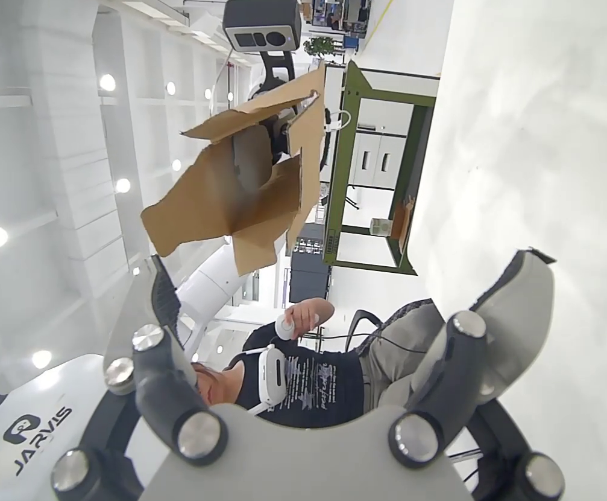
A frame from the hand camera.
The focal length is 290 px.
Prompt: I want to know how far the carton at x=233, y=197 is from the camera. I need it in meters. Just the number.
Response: 0.240

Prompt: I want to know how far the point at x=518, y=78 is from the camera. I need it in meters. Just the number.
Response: 0.306

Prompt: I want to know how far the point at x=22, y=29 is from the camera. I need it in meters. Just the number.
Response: 3.097

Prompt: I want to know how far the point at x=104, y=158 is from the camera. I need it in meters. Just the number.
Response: 4.248

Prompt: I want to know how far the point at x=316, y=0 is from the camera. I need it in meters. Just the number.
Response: 4.464

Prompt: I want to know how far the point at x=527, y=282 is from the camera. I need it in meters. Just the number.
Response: 0.079

